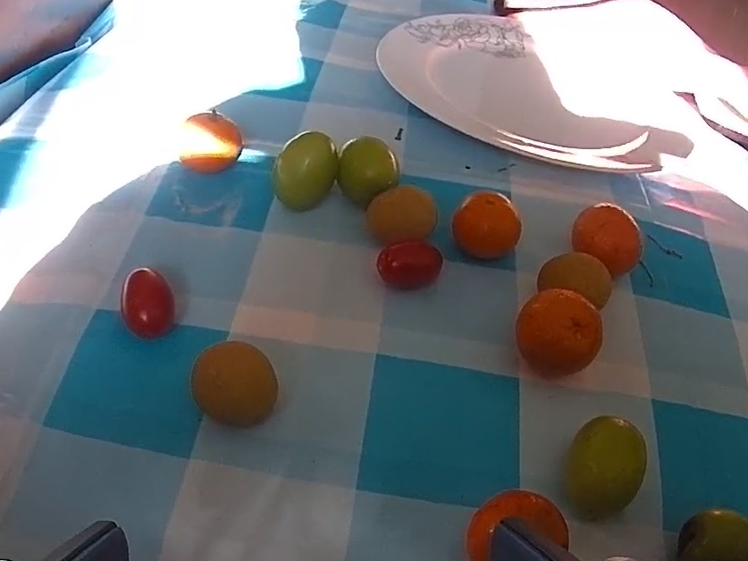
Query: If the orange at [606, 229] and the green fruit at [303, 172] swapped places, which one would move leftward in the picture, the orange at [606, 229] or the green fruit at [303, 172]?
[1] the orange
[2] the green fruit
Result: 1
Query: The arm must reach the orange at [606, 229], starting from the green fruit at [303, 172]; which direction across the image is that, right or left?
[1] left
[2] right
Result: 2
